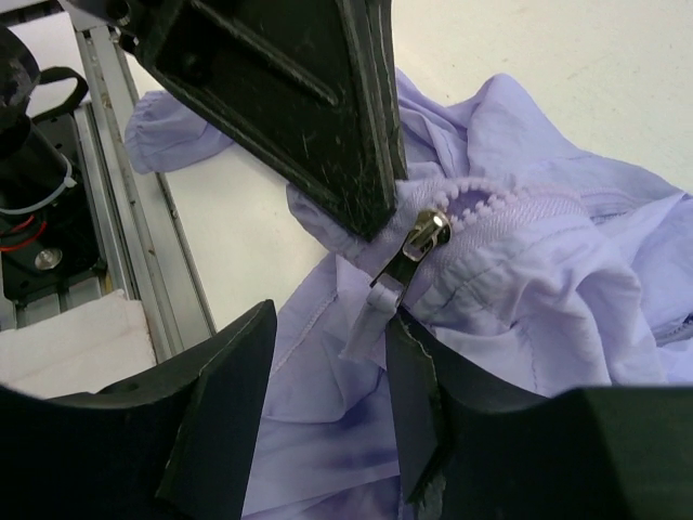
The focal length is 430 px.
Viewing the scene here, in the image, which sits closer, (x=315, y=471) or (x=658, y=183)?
(x=315, y=471)

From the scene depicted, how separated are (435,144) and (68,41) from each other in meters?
0.458

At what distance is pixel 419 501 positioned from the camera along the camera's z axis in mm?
87

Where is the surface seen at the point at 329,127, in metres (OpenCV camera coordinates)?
(-0.005, -0.038, 0.114)

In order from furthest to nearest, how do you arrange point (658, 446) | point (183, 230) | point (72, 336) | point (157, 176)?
point (157, 176)
point (183, 230)
point (72, 336)
point (658, 446)

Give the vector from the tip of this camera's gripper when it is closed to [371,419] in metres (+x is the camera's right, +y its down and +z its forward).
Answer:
(0.020, 0.069, 0.088)

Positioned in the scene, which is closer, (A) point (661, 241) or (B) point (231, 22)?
(B) point (231, 22)

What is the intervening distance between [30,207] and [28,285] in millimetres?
64

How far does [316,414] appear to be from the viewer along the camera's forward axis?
23.9 centimetres

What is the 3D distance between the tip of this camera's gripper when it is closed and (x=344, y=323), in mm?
114

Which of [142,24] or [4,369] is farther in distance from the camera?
[4,369]

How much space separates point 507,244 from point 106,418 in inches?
4.15

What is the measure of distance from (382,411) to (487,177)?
0.155m

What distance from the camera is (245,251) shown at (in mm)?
317

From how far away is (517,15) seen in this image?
46.0cm

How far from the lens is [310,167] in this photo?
0.120 meters

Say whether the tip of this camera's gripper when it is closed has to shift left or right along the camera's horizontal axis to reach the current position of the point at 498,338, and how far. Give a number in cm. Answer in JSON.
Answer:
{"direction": "right", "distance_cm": 5.5}

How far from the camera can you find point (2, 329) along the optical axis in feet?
0.975

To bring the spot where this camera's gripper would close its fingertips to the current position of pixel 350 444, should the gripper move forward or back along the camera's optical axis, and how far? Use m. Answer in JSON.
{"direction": "forward", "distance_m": 0.076}

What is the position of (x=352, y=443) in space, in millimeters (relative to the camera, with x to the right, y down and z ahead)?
(3, 94, 225)

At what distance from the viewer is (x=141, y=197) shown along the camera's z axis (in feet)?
1.208

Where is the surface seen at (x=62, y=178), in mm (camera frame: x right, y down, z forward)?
(-231, -72, 341)

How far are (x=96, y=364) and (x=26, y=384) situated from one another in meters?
0.046

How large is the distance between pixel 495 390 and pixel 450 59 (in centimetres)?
42.7

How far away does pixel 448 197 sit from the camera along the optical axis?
12.6cm

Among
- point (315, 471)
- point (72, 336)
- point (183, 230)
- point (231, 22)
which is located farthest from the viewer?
point (183, 230)

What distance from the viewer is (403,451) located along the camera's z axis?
0.107 metres
